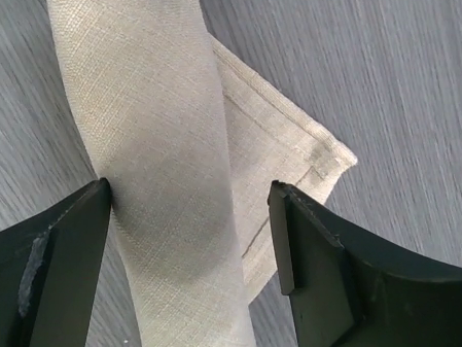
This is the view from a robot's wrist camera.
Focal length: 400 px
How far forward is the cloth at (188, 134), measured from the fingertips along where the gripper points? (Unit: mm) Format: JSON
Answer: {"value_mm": 12}
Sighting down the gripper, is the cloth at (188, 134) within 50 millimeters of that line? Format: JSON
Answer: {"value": true}
